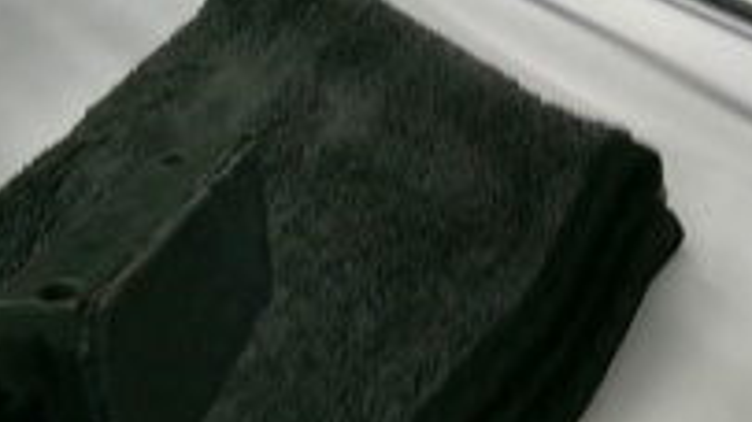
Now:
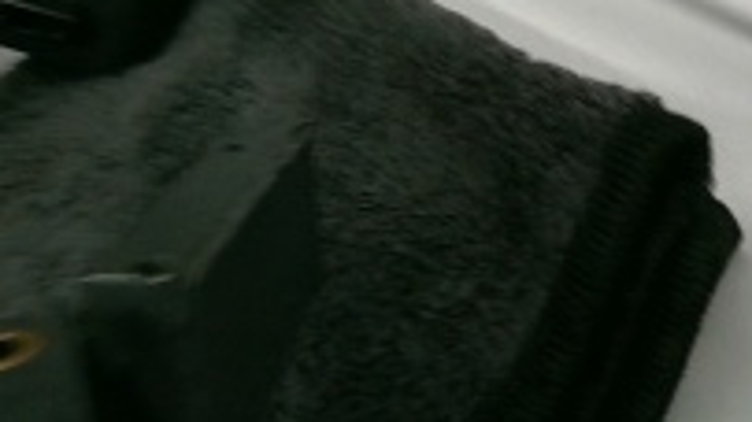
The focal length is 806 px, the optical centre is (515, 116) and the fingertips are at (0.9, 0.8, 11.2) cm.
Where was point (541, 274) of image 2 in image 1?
[540, 247]
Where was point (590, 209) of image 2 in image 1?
[577, 203]
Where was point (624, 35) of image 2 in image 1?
[612, 88]
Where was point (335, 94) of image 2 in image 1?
[396, 117]
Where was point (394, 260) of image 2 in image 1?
[436, 235]
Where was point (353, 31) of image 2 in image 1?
[412, 71]
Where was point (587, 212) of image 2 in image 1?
[575, 206]
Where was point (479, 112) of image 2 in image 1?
[504, 136]
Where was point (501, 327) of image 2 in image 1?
[502, 288]
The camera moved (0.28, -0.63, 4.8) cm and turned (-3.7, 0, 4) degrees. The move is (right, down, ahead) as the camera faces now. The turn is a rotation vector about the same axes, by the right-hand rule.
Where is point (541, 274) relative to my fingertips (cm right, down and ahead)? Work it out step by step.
Same point in image 1: (540, 247)
Lens distortion: small
Without the rotation = (540, 247) rotated by (3.7, 0, -4) degrees = (547, 192)
Shift in y = 192 − 274 = -82 px
Pixels from centre = 192 − 116 = 76 px
Depth = (focal length × move down − pixels from centre × move ahead) / shift = (806 × (-0.63) − 76 × 4.8) / (-82) = (-507.78 − 364.8) / (-82) = -872.58 / (-82) = 10.6 cm
Right of the camera = (x − centre x) × depth / focal length = (541 − 515) × 10.6 / 806 = 0.3 cm
Down from the camera = (y − centre y) × depth / focal length = (274 − 116) × 10.6 / 806 = 2.1 cm
From the fingertips = (right, down, depth) − fingertips = (0.3, 2.1, 10.6) − (0.9, 0.8, 11.2) = (-0.6, 1.3, -0.6) cm
Is that point where the fingertips would close? maybe
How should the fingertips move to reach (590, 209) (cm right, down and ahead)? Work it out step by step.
Same point in image 1: (577, 203)
Lens distortion: small
Without the rotation = (577, 203) rotated by (3.7, 0, -4) degrees = (581, 146)
Shift in y = 146 − 209 = -63 px
Pixels from centre = 146 − 116 = 30 px
Depth = (focal length × move down − pixels from centre × move ahead) / shift = (806 × (-0.63) − 30 × 4.8) / (-63) = (-507.78 − 144) / (-63) = -651.78 / (-63) = 10.3 cm
Right of the camera = (x − centre x) × depth / focal length = (590 − 515) × 10.3 / 806 = 1.0 cm
Down from the camera = (y − centre y) × depth / focal length = (209 − 116) × 10.3 / 806 = 1.2 cm
From the fingertips = (right, down, depth) − fingertips = (1.0, 1.2, 10.3) − (0.9, 0.8, 11.2) = (0.1, 0.4, -0.9) cm
Is that point where the fingertips would close? yes
